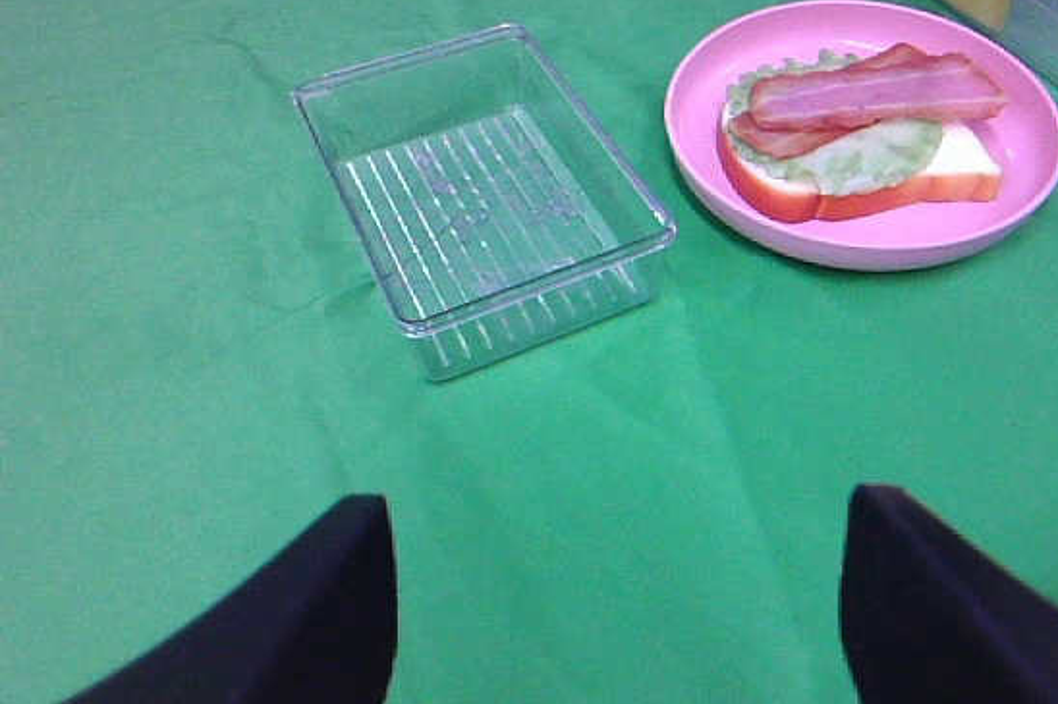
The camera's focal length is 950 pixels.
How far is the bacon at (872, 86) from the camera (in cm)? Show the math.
Real size ≈ 13.0 cm
Endpoints: (752, 95), (989, 79)
Size in the image = sqrt((989 - 752)^2 + (95 - 79)^2) = 238 px
Depth = focal length * real size / size in the image = 950 * 13.0 / 238 = 51.9 cm
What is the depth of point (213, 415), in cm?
42.9
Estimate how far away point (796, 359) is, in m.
0.445
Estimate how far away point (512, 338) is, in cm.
44.0
